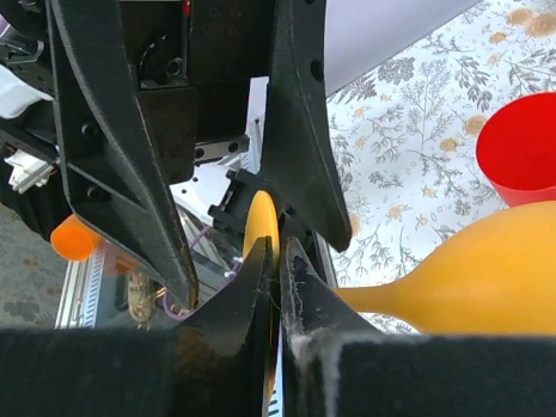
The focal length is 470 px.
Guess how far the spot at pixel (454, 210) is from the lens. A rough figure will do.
Maybe 52cm.
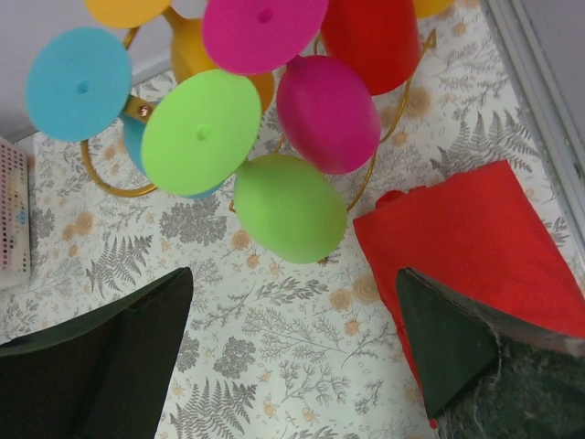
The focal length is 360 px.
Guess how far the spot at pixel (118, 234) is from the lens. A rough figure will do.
Maybe 64cm.
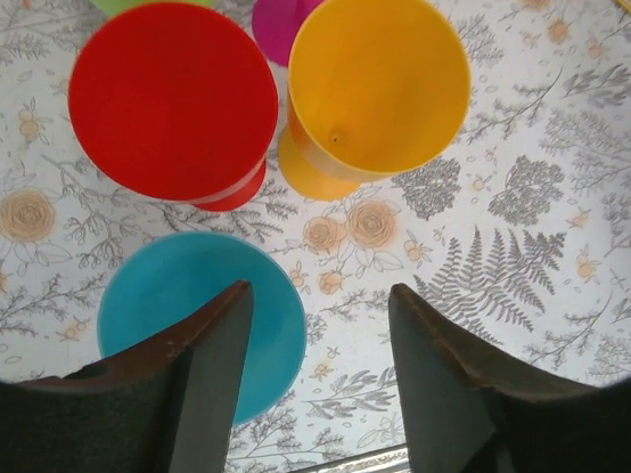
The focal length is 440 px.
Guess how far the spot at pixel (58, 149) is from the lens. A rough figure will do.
Maybe 33cm.
